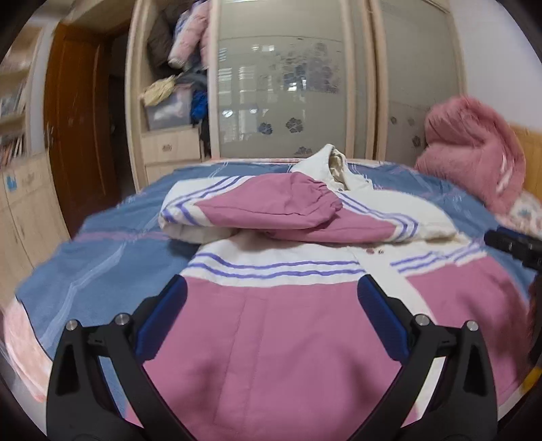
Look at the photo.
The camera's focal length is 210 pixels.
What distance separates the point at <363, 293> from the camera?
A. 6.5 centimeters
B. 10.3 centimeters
B

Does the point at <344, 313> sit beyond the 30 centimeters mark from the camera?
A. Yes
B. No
B

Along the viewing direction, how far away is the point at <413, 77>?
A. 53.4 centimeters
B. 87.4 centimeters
B

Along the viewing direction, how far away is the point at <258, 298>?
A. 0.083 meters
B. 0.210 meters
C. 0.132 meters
B

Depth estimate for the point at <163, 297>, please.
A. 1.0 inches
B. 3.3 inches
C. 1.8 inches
B

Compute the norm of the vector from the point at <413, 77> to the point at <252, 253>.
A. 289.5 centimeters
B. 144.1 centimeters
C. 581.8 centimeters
B

